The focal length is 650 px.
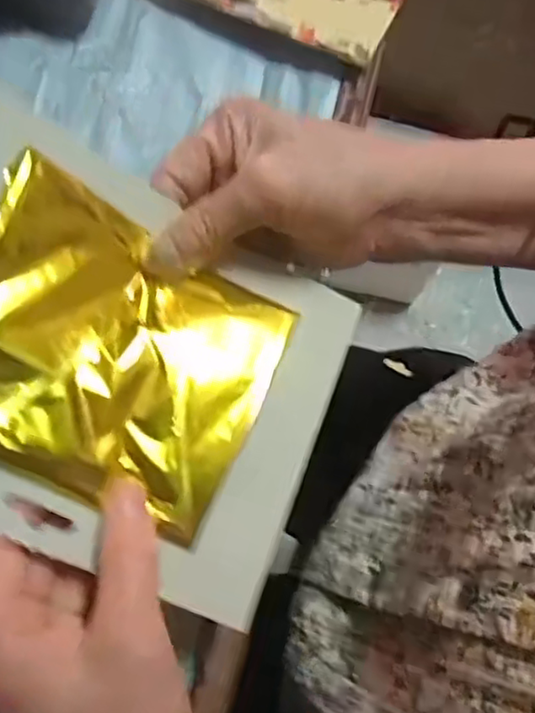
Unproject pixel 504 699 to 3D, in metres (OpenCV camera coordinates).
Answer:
(0.085, 0.123, 0.221)

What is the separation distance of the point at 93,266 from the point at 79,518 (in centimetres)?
10.6

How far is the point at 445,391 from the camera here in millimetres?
433

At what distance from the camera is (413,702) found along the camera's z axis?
0.27 metres

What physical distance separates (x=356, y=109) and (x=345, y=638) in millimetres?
322

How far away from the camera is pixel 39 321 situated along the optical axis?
26.2 centimetres

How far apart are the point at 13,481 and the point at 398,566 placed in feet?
0.67

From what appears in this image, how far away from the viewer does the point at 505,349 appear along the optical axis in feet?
1.46

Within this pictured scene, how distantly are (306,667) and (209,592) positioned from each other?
12.5 centimetres

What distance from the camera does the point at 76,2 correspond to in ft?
1.46

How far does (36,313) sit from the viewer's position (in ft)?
0.86

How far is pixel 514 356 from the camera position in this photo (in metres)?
0.44

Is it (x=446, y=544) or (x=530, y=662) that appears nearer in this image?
(x=530, y=662)

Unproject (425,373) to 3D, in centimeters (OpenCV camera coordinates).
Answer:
(13.4, 1.6, 55.1)

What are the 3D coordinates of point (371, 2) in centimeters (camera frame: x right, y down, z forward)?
(6.6, -22.5, 44.1)

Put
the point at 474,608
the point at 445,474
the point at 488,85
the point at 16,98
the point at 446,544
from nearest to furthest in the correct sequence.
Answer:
1. the point at 474,608
2. the point at 446,544
3. the point at 445,474
4. the point at 16,98
5. the point at 488,85

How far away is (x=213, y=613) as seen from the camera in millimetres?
265

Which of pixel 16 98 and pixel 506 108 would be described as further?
pixel 506 108

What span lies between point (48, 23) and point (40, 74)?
4.0 cm

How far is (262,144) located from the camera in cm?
29.3

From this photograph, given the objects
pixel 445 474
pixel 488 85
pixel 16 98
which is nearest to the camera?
pixel 445 474

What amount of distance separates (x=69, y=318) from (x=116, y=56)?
0.812 ft

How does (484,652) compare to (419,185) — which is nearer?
(484,652)
